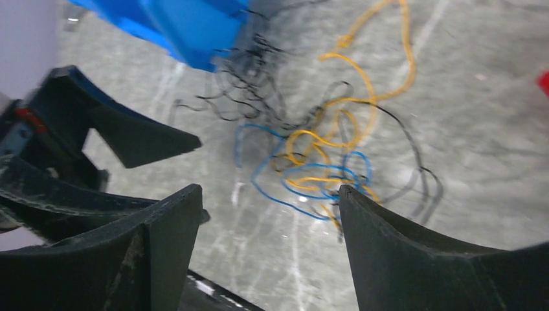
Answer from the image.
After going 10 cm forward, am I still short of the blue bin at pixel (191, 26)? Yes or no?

yes

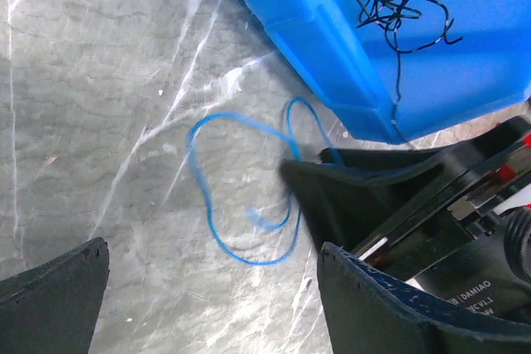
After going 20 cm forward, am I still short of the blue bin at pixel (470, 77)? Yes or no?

no

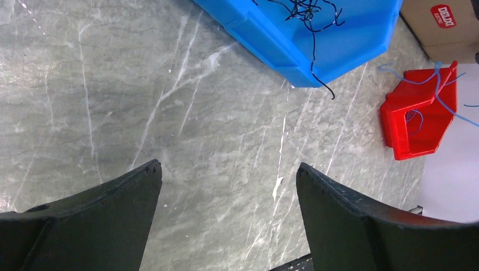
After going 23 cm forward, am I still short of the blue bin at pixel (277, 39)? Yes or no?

no

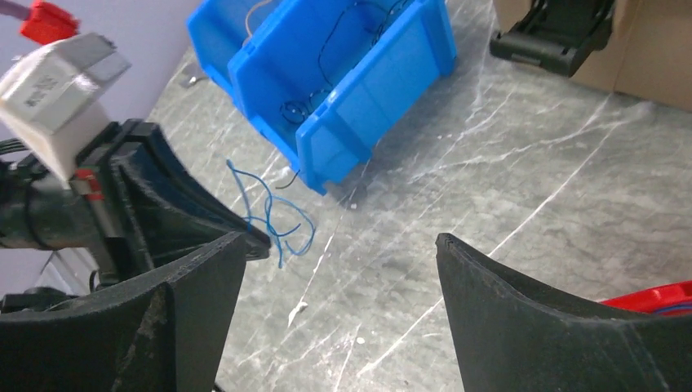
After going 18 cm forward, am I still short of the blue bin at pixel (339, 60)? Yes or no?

yes

